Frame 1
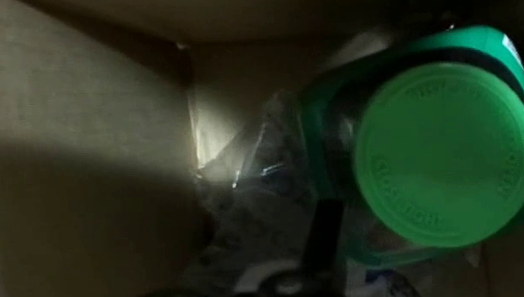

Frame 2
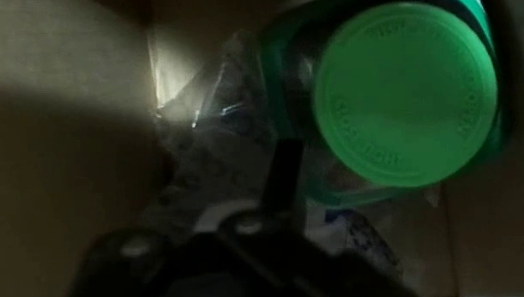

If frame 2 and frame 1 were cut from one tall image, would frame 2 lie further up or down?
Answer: Down
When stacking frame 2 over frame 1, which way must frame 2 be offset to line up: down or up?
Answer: Down
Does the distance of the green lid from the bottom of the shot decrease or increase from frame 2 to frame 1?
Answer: Decrease
